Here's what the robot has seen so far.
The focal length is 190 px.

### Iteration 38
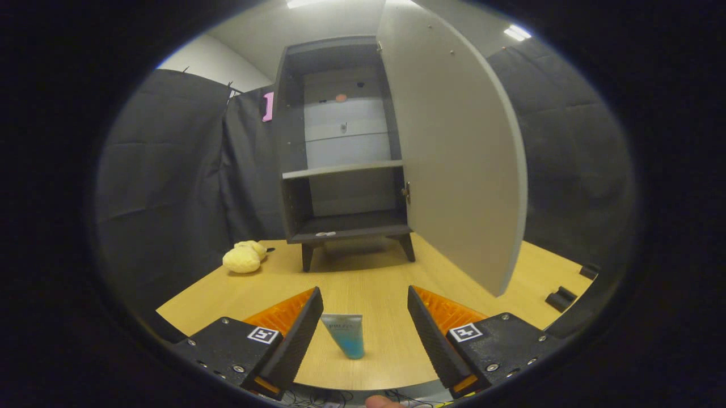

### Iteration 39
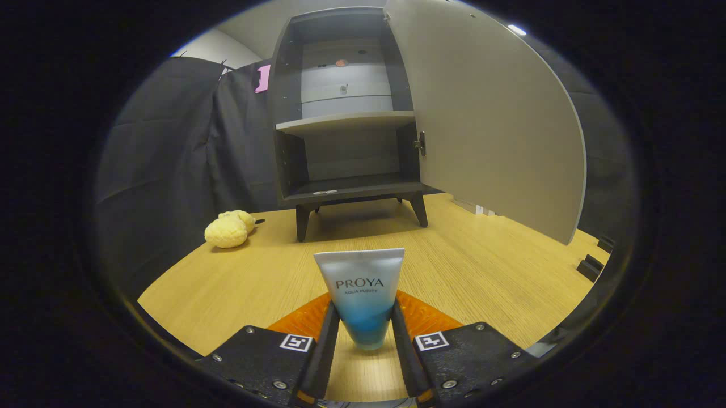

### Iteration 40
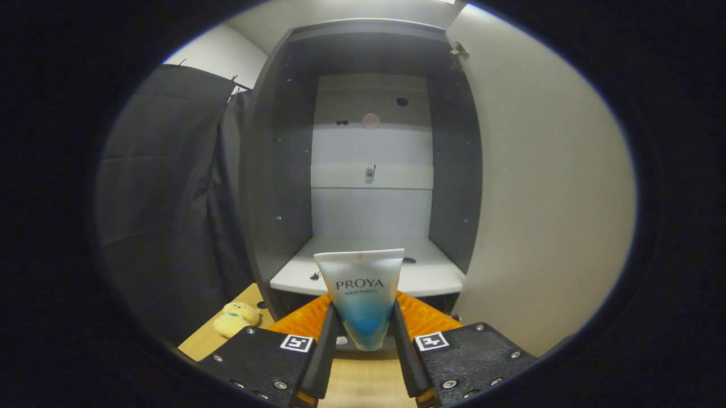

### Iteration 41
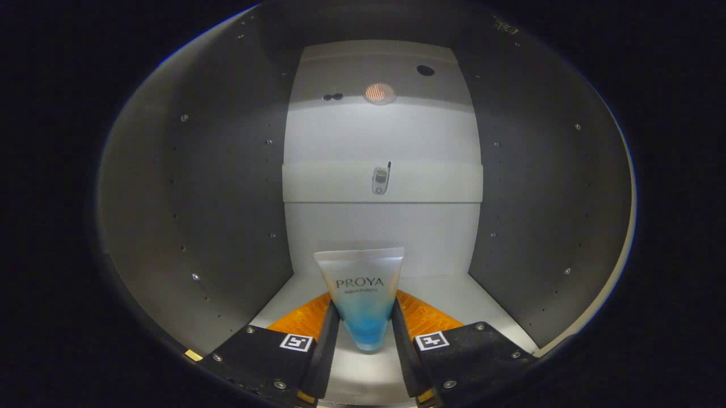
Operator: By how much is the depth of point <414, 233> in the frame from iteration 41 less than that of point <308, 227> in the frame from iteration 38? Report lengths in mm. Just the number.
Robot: 267
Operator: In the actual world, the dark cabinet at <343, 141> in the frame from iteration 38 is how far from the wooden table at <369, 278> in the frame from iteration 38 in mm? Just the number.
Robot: 586
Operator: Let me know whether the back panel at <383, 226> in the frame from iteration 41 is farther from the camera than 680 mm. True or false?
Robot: False
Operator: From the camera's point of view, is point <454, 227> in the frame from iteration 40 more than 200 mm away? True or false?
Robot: True
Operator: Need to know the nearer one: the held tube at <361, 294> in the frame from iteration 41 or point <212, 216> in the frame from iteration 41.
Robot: held tube at <361, 294> in the frame from iteration 41
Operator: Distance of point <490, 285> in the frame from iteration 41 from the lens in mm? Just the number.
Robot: 223
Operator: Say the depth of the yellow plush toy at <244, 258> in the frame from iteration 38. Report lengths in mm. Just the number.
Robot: 484
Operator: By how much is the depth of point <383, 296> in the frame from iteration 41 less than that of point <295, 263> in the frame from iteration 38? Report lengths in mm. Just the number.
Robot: 469
